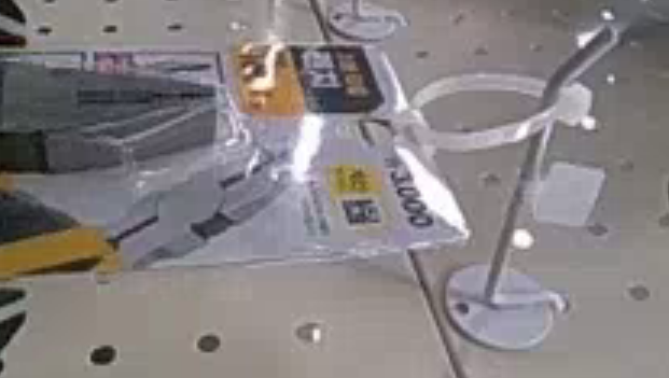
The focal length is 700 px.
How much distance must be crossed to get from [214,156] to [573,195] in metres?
0.09

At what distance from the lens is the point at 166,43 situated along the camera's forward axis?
1.017 feet

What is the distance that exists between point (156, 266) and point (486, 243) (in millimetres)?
145

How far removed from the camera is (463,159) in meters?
0.27

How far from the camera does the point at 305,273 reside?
0.22m

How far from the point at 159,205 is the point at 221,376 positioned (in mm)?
80

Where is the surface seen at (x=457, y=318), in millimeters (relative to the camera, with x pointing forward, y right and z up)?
(215, 37, -39)

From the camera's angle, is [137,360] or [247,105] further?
[137,360]

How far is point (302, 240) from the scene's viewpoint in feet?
0.42

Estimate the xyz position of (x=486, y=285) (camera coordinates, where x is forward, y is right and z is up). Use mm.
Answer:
(214, 46, -29)

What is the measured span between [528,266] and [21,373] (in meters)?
0.16

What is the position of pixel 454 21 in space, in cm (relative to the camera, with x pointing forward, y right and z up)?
(35.3, 6.0, 8.5)

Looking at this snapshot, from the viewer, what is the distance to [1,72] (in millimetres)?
134

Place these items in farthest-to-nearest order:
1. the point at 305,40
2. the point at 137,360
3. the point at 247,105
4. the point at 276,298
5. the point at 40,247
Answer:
1. the point at 305,40
2. the point at 276,298
3. the point at 137,360
4. the point at 247,105
5. the point at 40,247

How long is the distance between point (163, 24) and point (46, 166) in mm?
210

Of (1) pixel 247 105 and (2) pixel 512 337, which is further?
(2) pixel 512 337

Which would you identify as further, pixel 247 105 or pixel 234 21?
pixel 234 21

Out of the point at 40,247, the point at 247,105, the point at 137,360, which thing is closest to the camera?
the point at 40,247

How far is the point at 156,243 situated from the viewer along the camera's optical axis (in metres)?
0.12

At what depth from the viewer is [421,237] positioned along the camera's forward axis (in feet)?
0.43

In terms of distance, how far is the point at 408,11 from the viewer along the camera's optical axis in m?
0.35

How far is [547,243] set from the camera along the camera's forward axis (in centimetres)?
24.3

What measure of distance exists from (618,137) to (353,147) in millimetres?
184
